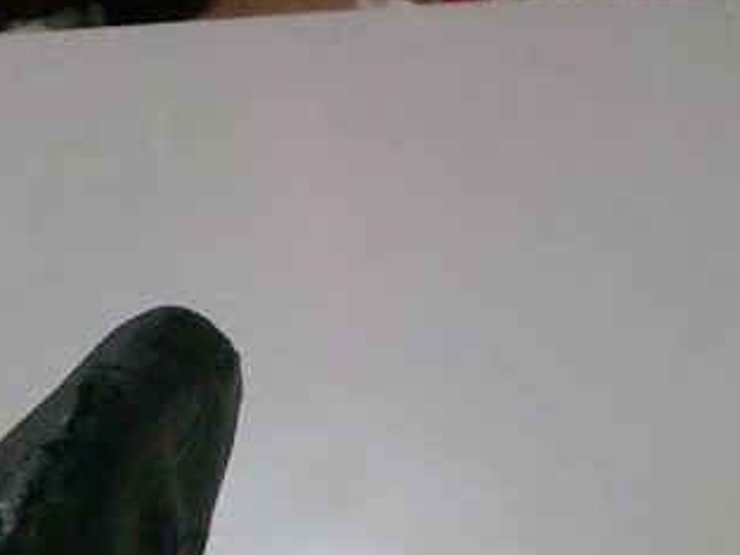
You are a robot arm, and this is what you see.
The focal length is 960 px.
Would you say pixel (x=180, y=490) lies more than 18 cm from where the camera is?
No.
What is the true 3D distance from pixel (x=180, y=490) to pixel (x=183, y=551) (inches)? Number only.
0.2
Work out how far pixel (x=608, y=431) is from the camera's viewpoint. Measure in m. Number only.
0.244
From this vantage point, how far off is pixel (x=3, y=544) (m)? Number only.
0.065
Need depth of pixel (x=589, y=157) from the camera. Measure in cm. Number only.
40.1
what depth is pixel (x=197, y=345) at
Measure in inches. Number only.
3.8
